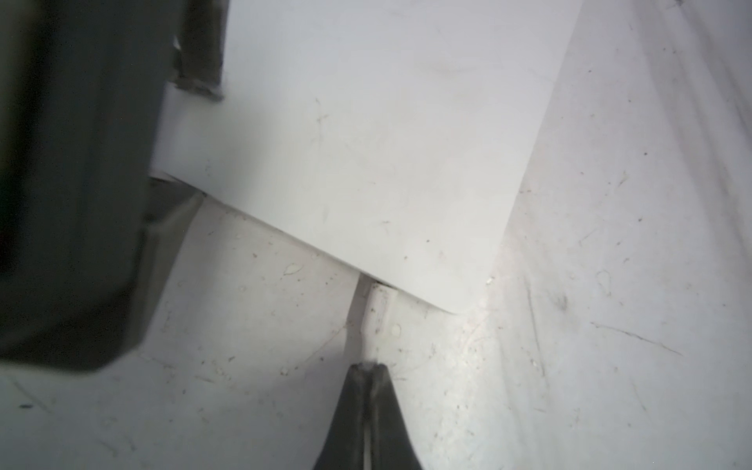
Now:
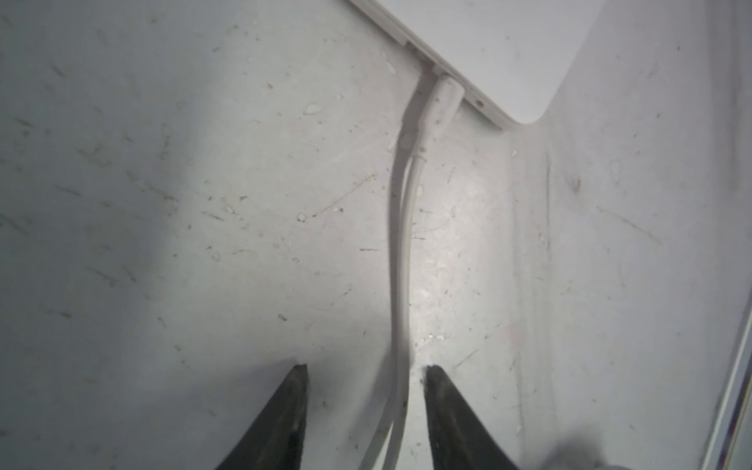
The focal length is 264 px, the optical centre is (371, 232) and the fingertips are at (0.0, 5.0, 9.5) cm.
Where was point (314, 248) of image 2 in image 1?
[297, 401]
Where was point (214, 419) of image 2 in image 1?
out of view
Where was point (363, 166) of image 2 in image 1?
[339, 314]
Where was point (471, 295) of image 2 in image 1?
[465, 437]
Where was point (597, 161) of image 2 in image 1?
[582, 275]
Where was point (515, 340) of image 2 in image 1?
out of view
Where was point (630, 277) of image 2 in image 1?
[648, 397]
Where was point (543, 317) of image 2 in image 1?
[551, 455]
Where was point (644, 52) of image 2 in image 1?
[611, 163]
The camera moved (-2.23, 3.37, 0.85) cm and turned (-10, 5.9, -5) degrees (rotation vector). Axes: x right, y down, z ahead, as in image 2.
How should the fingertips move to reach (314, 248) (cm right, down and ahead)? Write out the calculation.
Same point in image 1: (297, 401)
Lens distortion: small, but non-square pixels can throw off triangulation
Depth ≈ 9.7 cm
Right of the camera = (x − centre x) × depth / focal length = (314 − 371) × 9.7 / 264 = -2.1 cm
Down from the camera = (y − centre y) × depth / focal length = (248 − 232) × 9.7 / 264 = 0.6 cm
Offset = (right, down, depth) − fingertips = (-2.1, 0.6, 9.7) − (0.0, 5.0, 9.5) = (-2.1, -4.4, 0.2) cm
Would closing now pinch that exact spot? no
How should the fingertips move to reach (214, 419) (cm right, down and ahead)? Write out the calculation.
Same point in image 1: out of view, so can't triangulate
Depth ≈ 9.4 cm
Right of the camera ≈ -5.6 cm
Down from the camera ≈ 6.3 cm
Offset = (right, down, depth) − fingertips = (-5.6, 6.3, 9.4) − (0.0, 5.0, 9.5) = (-5.6, 1.3, -0.1) cm
Would closing now pinch that exact spot? no
